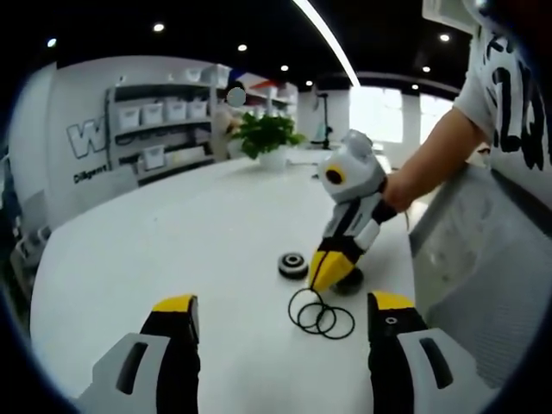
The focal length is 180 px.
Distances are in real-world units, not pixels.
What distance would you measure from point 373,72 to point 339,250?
511.1cm

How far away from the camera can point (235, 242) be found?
0.326m

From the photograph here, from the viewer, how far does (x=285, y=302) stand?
20.3 cm

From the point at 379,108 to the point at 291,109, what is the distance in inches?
96.68

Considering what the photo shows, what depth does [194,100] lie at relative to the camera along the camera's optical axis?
7.401 ft

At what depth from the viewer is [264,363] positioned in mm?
129

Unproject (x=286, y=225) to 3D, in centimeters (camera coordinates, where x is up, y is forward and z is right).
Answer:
(-2.8, 38.0, 1.3)

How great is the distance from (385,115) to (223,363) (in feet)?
18.102

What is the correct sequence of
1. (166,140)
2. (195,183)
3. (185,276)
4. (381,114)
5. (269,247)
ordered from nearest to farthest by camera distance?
(185,276)
(269,247)
(195,183)
(166,140)
(381,114)

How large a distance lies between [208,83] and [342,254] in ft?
9.066

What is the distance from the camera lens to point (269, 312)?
0.189 m

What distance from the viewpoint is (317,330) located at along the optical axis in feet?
0.533

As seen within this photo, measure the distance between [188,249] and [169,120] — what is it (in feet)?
7.151

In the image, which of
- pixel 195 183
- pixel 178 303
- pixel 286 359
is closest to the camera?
pixel 178 303

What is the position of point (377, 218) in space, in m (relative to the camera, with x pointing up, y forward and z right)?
(-0.008, 0.188, 0.110)

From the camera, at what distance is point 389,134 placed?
4.015m

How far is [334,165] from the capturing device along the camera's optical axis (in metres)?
0.213

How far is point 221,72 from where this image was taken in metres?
2.152

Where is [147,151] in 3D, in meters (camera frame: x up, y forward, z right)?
(0.735, 1.715, -1.611)

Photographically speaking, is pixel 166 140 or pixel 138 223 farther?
pixel 166 140

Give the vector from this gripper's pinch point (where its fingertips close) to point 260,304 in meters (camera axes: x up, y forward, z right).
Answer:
(-0.053, 0.084, -0.027)

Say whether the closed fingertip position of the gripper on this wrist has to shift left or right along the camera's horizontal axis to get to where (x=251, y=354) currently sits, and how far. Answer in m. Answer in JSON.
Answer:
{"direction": "left", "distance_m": 0.032}

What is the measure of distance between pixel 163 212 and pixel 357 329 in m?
0.546

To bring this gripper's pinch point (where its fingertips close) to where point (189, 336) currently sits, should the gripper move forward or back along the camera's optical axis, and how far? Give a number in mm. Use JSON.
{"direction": "back", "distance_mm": 52}

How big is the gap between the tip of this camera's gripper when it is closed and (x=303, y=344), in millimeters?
84

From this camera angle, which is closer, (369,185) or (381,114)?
(369,185)

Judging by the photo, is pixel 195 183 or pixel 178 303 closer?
pixel 178 303
